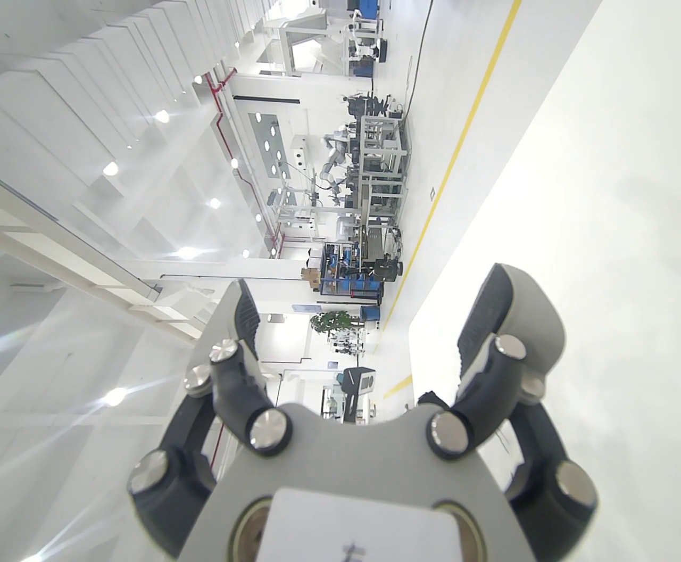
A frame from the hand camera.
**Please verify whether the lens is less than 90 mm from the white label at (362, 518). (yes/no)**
Yes.

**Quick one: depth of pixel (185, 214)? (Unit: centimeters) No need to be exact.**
543 cm.

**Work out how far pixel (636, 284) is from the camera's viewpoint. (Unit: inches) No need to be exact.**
7 in.

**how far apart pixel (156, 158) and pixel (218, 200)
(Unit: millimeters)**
1788 mm.

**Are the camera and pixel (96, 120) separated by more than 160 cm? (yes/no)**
Yes.

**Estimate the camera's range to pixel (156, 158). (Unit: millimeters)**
4363 mm.

